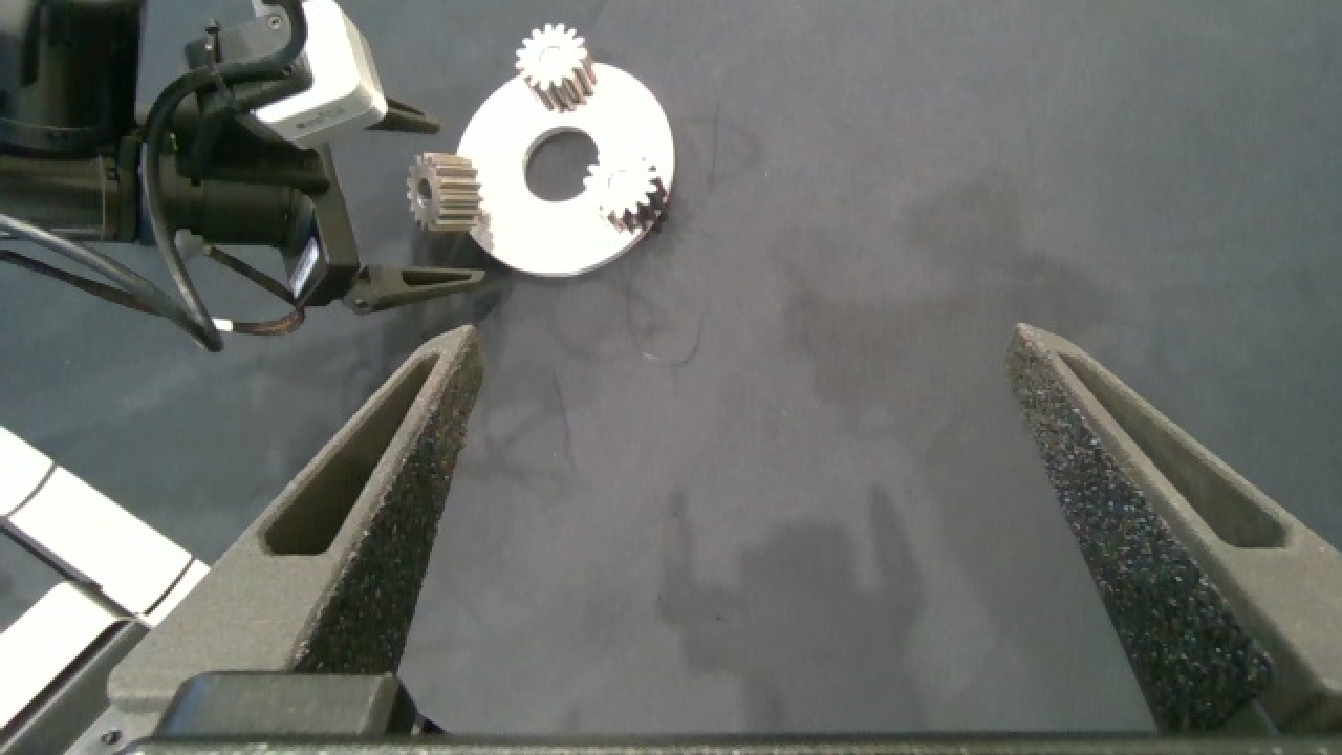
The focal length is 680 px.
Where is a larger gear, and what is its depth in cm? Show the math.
Pixel: (445, 193)
Opposite edges: (445, 154), (445, 231)
Size in pixels = 231 − 154 = 77 px
Physical size ≈ 4.3 cm
Depth = focal length × physical size / size in pixels = 680 × 4.3 / 77 = 38.0 cm
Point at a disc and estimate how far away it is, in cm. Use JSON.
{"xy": [533, 235], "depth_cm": 40.1}
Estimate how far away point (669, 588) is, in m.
0.362
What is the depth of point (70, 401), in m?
0.449
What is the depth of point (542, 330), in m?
0.400
